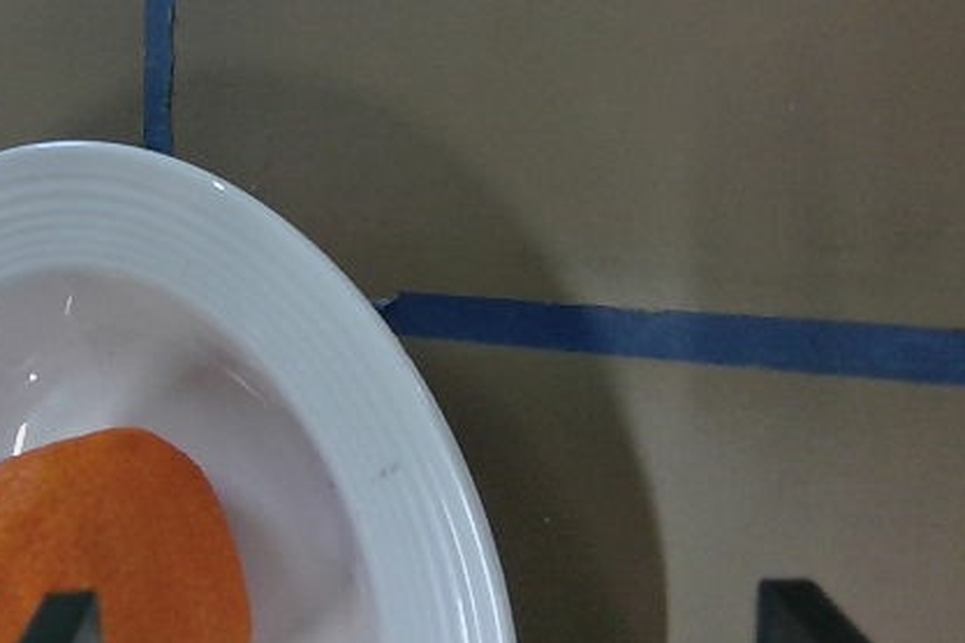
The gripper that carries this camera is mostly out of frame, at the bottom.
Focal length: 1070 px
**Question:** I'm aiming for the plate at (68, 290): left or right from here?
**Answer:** Left

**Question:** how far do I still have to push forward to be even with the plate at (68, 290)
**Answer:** 10.2 cm

